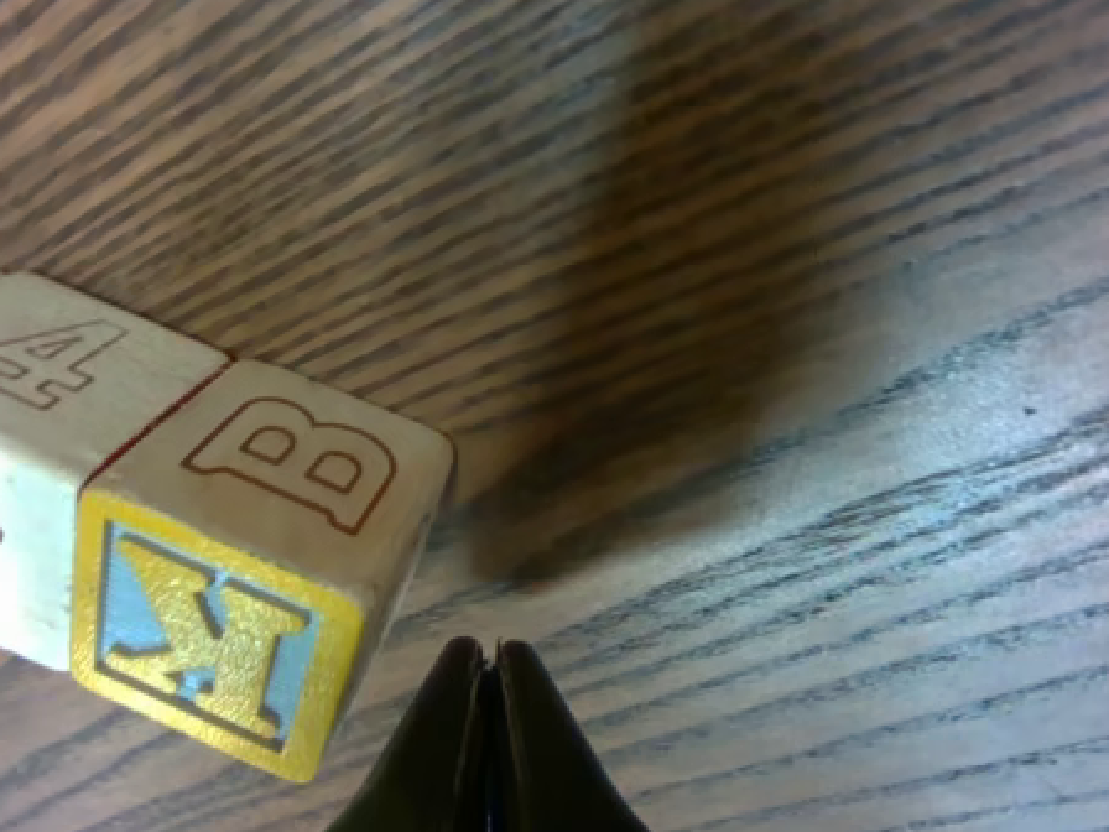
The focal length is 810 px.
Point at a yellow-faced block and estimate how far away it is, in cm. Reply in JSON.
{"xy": [258, 513], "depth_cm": 8.1}
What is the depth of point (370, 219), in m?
0.090
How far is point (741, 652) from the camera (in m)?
0.104
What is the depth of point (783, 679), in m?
0.104
